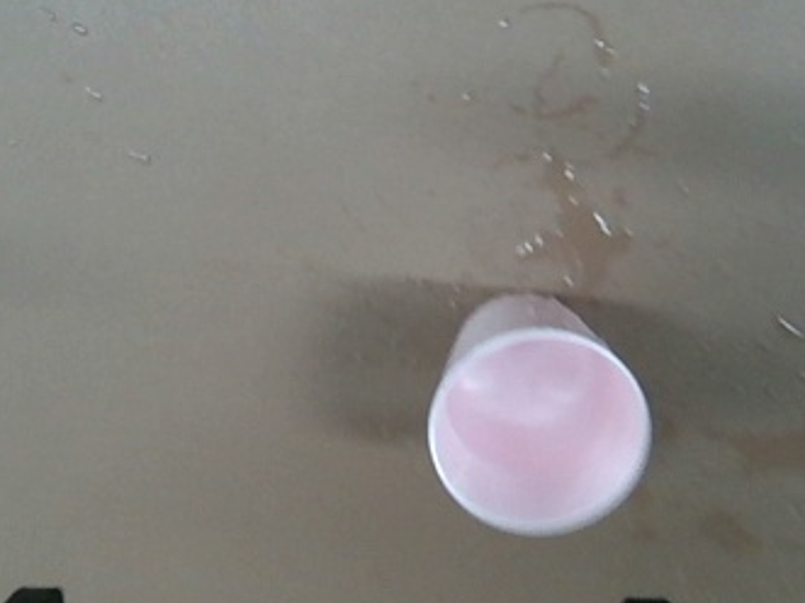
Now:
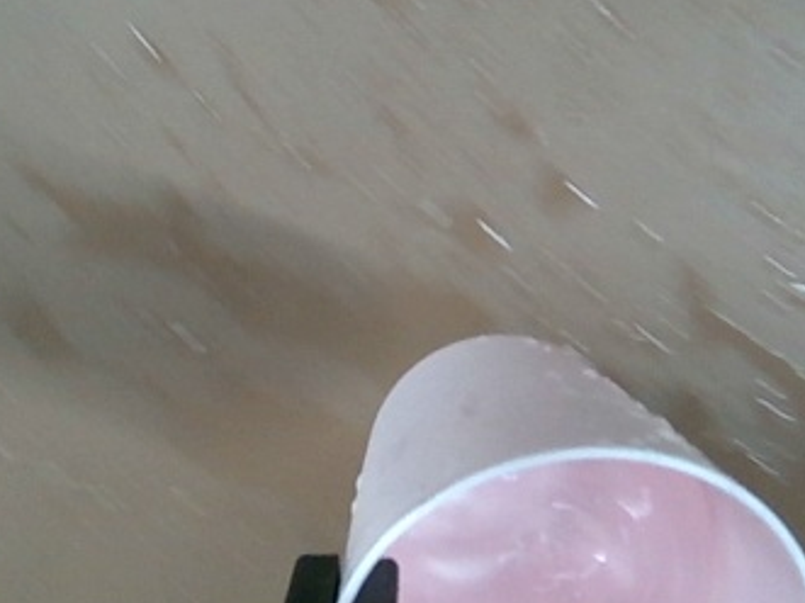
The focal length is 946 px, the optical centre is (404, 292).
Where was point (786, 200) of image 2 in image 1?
out of view
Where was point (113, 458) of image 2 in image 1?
[793, 602]
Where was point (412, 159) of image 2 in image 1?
out of view
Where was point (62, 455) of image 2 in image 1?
out of view
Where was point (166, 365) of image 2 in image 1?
out of view
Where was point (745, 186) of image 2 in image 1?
out of view
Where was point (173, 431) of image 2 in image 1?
out of view
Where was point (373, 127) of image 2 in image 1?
out of view
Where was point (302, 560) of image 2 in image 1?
on the gripper
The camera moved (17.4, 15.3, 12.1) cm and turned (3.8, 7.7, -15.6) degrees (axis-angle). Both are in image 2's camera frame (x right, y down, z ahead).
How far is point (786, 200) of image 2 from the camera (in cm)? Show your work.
Same point in image 1: out of view, so can't triangulate
Depth by eye ≈ 31.0 cm
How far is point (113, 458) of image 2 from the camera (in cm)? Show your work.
Same point in image 1: (793, 602)
Lens distortion: small
Without the rotation = (793, 602) rotated by (-3.8, -7.7, 15.6) degrees = (558, 735)
Parallax in x = 558 - 113 = 445 px
Pixels from centre = 558 - 404 = 154 px
Depth = (focal length * move right - pixels from centre * move ahead) / parallax = (946 * 17.4 - 154 * 12.1) / 445 = (16460.4 - 1863.4) / 445 = 14597 / 445 = 32.8 cm
